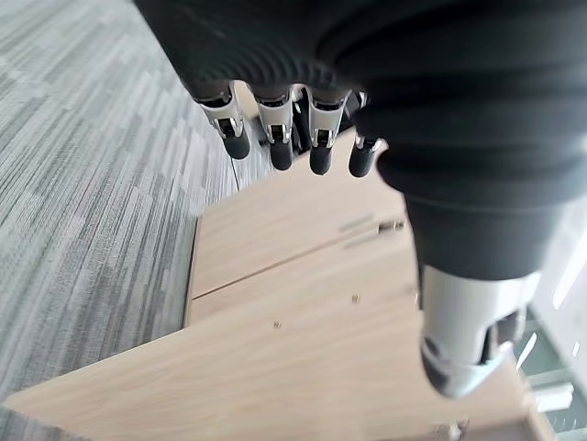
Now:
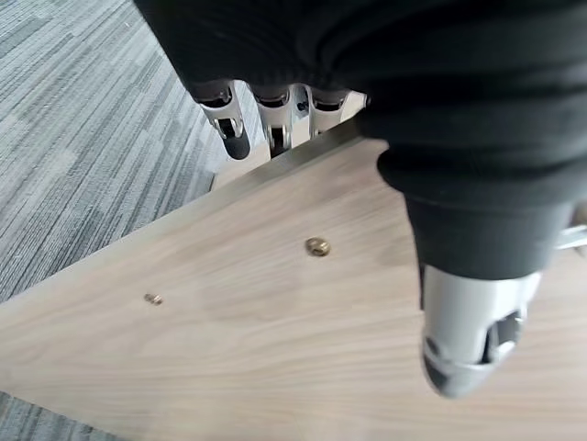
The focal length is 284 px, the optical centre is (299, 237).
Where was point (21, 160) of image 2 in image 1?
[40, 231]
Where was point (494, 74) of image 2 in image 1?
on the gripper
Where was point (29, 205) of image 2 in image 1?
[52, 270]
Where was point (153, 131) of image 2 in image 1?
[143, 187]
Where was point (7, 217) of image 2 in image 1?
[36, 284]
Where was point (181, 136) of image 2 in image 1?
[166, 187]
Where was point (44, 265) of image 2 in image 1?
[71, 323]
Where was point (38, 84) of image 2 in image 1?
[44, 159]
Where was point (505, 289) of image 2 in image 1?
on the gripper
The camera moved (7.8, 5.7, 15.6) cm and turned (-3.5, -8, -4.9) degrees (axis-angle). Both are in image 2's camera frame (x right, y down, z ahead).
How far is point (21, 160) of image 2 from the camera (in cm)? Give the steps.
Match in image 1: (40, 231)
Lens distortion: small
Without the rotation = (40, 231) rotated by (3.5, 8, 4.9) degrees = (106, 197)
Shift in x = 106 - 21 = 85 px
Pixels from centre = 106 - 299 = -193 px
Depth = (focal length * move right - pixels from centre * move ahead) / shift = (284 * 7.8 - (-193) * 15.6) / 85 = (2215.2 - (-3010.8)) / 85 = 5226 / 85 = 61.5 cm
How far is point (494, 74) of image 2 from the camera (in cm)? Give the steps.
Match in image 1: it moves with the camera, so can't triangulate
Depth by eye ≈ 4.7 cm
